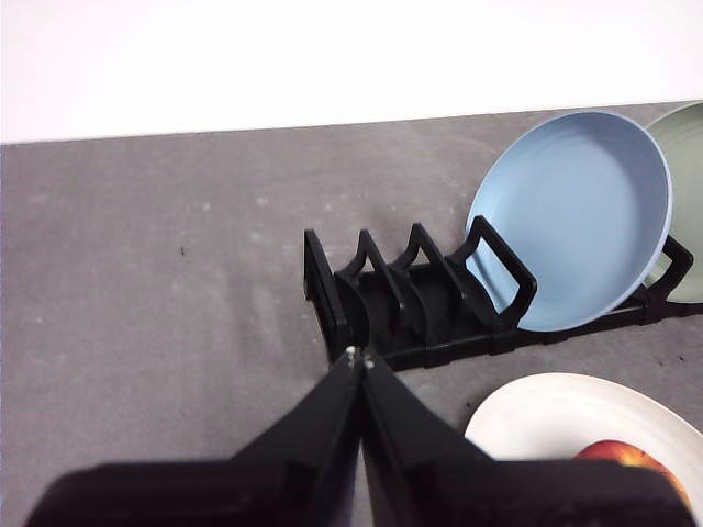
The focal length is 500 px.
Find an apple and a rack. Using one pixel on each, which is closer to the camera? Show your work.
Apple: pixel (621, 447), depth ≈ 31.1 cm
Rack: pixel (428, 315), depth ≈ 44.1 cm
Compare the depths: 31.1 < 44.1
Closer to the camera: apple
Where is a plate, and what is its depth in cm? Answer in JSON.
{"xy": [577, 197], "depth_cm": 44.9}
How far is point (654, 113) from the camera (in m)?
0.871
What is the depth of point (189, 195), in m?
0.600
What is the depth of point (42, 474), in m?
0.333
